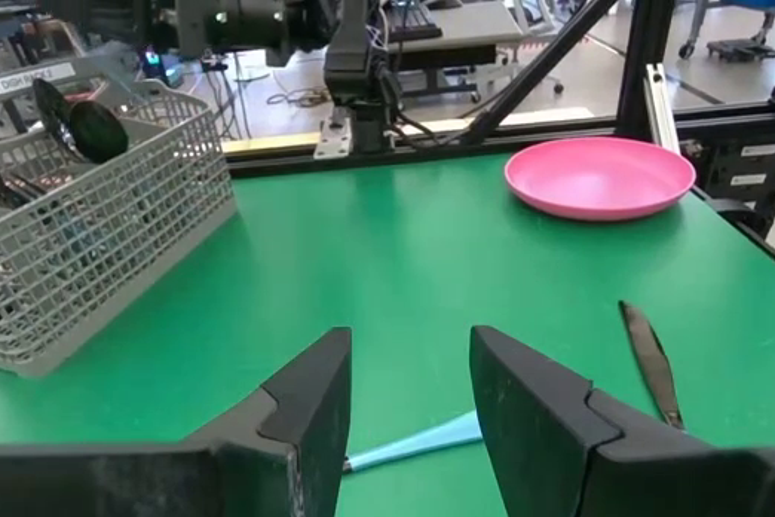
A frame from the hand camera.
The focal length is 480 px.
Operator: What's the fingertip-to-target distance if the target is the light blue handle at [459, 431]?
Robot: The distance separating the light blue handle at [459, 431] from the fingertips is 218 millimetres.
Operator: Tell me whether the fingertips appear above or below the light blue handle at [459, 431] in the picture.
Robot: The fingertips appear above the light blue handle at [459, 431] in the picture.
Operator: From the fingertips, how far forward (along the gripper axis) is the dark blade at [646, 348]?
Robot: Looking down the gripper's axis, the fingertips are behind the dark blade at [646, 348] by 204 millimetres.
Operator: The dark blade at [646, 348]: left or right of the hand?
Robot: Relative to the end effector, the dark blade at [646, 348] falls on the right.
